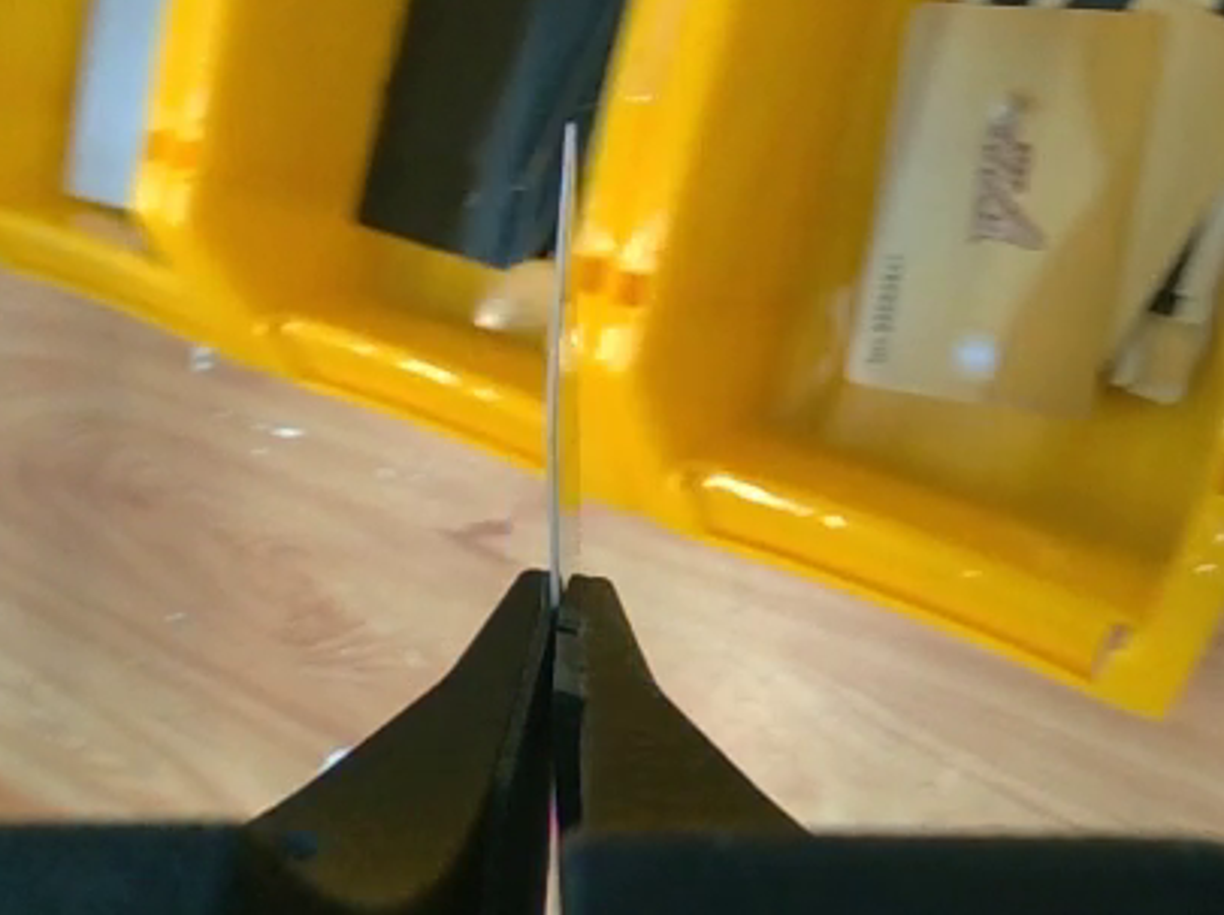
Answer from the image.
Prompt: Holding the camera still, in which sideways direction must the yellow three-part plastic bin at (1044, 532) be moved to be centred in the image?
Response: left

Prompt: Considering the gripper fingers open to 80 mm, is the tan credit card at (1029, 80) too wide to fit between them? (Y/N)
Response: N

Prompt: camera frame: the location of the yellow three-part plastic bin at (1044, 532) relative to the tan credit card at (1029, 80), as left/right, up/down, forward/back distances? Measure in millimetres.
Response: 4 mm to the right, then 97 mm down, then 4 mm forward

